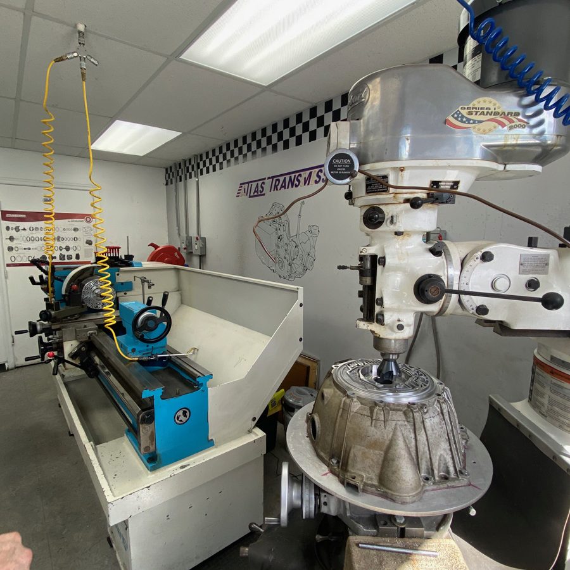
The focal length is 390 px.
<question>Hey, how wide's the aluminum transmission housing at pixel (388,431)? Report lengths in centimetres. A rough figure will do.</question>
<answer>About 39 centimetres.</answer>
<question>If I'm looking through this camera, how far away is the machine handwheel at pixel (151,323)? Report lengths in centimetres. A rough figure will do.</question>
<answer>About 162 centimetres.</answer>
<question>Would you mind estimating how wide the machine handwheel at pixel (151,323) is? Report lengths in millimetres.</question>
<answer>That'd be about 172 millimetres.</answer>
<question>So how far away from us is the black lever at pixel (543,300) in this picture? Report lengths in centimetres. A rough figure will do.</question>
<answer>Approximately 91 centimetres.</answer>
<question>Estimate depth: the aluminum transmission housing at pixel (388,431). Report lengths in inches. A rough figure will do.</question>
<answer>It's 35 inches away.</answer>
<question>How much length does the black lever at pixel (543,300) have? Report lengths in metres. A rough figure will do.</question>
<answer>I'd put the black lever at pixel (543,300) at 0.28 metres.</answer>
